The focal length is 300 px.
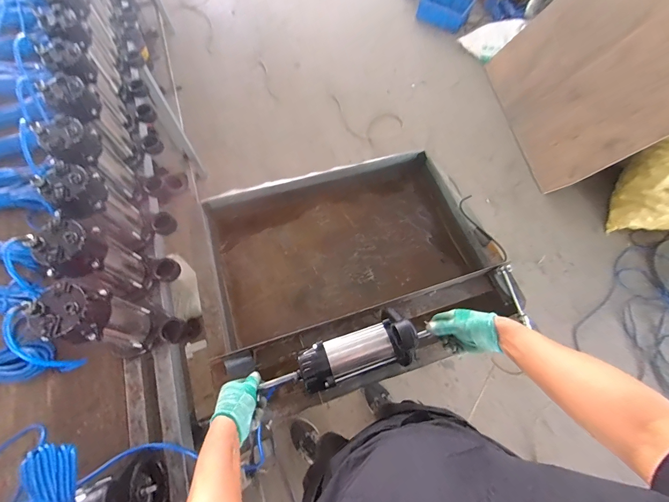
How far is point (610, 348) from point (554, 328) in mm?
251

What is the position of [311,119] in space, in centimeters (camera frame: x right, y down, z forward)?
(-15.8, -89.2, 205.0)

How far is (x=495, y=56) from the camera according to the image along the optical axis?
2.08 metres

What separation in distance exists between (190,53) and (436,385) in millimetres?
2551

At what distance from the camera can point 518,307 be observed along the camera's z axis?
2.387ft

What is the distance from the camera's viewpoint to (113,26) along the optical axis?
102.7 centimetres

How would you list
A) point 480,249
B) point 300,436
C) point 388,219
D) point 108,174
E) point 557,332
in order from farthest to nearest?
point 557,332
point 300,436
point 388,219
point 480,249
point 108,174

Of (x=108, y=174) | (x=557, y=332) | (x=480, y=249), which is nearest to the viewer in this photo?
(x=108, y=174)

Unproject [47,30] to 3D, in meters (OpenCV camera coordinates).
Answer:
(-0.699, -0.537, 0.737)

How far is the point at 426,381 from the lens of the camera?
1.50 m

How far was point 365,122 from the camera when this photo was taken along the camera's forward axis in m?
1.97

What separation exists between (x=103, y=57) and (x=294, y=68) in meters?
1.47

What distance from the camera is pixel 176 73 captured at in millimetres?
1969

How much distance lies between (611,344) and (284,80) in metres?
2.40

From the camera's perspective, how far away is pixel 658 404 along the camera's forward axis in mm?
365

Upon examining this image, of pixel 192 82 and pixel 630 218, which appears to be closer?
pixel 630 218

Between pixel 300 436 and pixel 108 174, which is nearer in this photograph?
pixel 108 174

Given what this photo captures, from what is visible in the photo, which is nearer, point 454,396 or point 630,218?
point 454,396

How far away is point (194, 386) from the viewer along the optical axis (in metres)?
1.25

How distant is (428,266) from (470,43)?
214.1 cm

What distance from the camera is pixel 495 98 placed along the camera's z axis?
2.08 meters

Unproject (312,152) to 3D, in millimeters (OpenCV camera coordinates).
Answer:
(-148, -656, 2017)

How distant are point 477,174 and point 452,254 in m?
1.21
